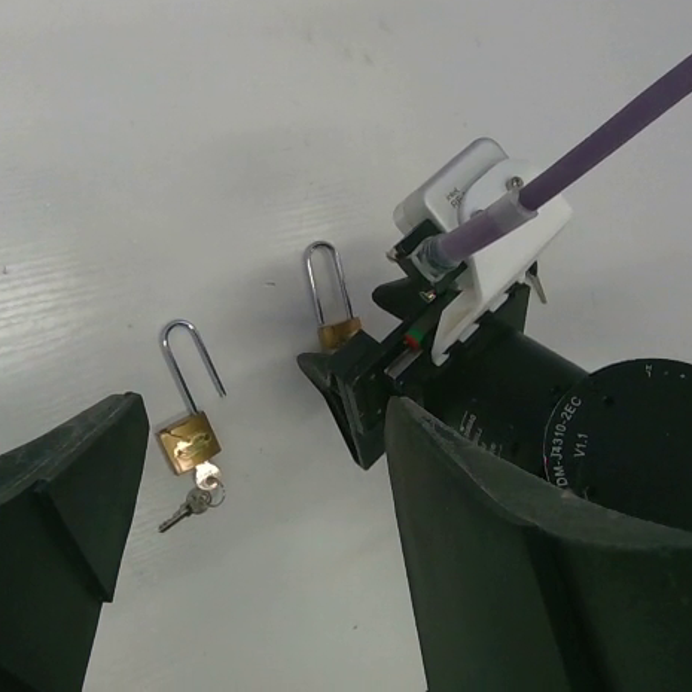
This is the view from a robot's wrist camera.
Where does the key at x=197, y=502 sit, left or right, with respect to the gripper?
left
How much more must the gripper move forward for its fingers to be level with the key at x=197, y=502 in cm? No need to be exact. Number only.
6
